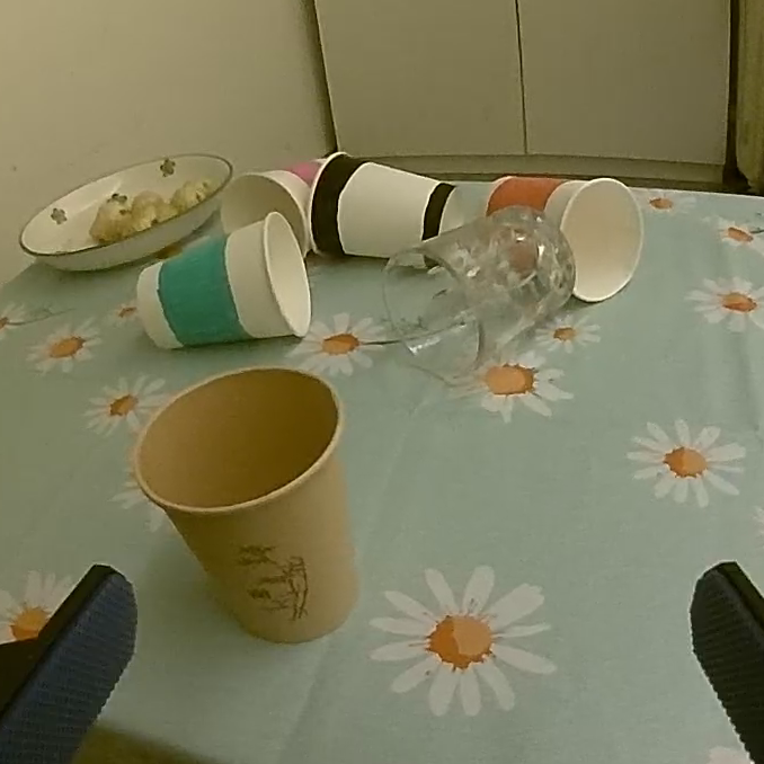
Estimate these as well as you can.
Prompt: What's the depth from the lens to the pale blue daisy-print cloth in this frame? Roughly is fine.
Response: 202 millimeters.

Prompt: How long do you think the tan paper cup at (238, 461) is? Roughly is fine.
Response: I'd say 97 millimeters.

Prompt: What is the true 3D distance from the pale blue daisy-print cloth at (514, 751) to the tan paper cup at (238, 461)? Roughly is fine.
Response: I'd say 143 millimeters.

